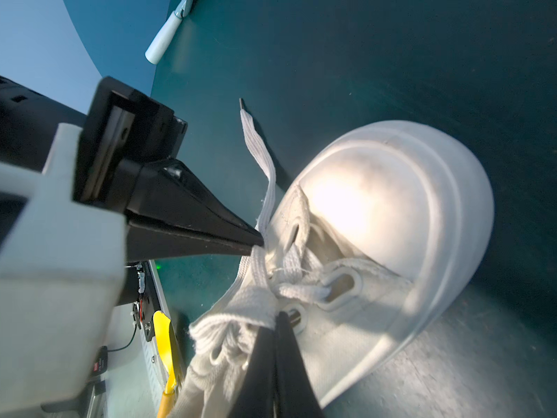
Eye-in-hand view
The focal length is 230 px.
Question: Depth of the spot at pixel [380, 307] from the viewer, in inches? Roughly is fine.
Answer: 4 inches

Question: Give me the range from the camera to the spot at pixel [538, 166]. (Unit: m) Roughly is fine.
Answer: 0.10 metres

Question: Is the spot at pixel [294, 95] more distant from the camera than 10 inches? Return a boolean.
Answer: False

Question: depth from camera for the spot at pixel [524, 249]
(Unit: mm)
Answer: 103 millimetres

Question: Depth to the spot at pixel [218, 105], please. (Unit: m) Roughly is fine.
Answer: 0.29 metres

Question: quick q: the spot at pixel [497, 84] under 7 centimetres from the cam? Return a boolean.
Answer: False

